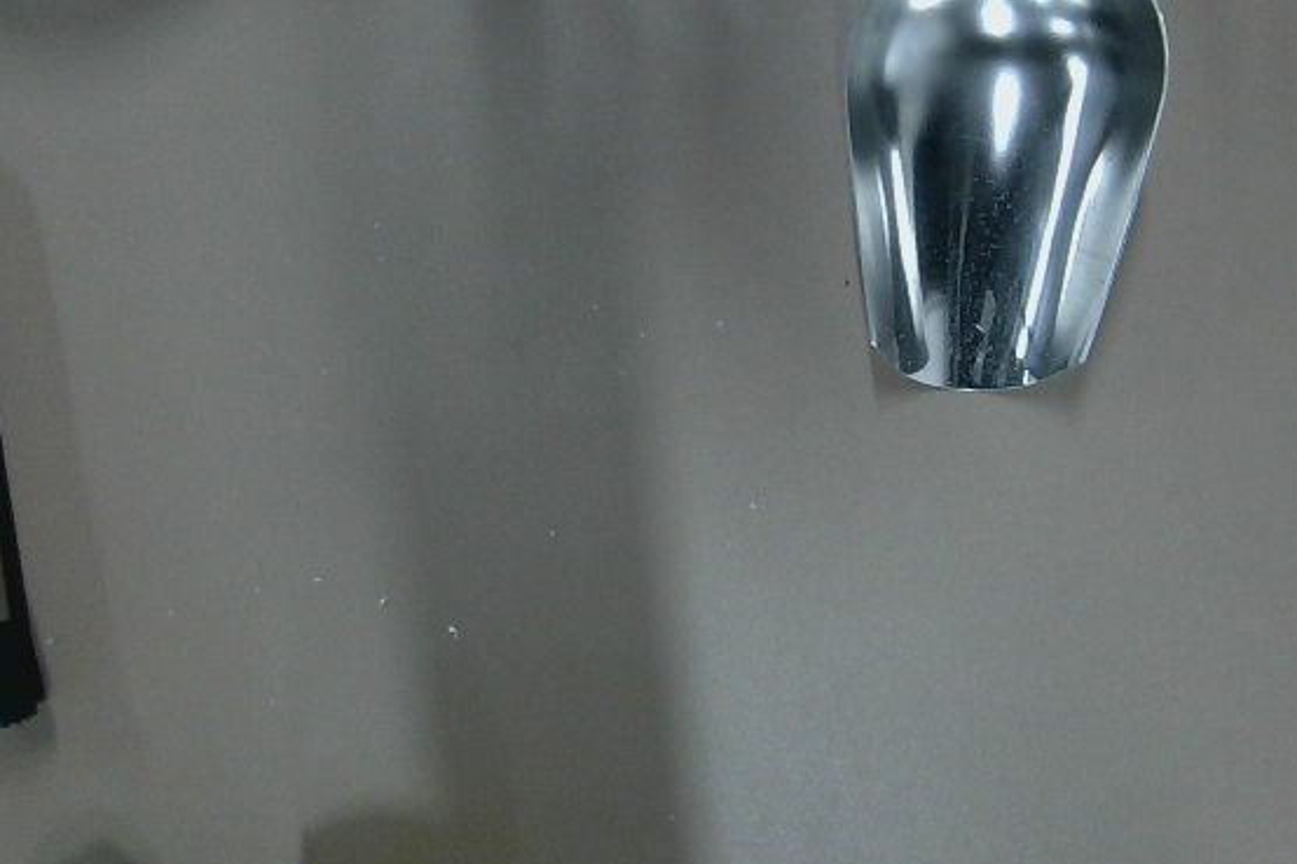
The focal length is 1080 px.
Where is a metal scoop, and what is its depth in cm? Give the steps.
Position in the image: (1007, 64)
Edges: (847, 90), (1160, 111)
Size in pixels = sqrt((1160 - 847)**2 + (111 - 90)**2) = 314 px
Actual size ~ 9.4 cm
Distance from the camera = focal length * actual size / size in pixels = 1080 * 9.4 / 314 = 32.3 cm
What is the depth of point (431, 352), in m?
0.376
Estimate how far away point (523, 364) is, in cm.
37.5
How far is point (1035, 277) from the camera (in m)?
0.338
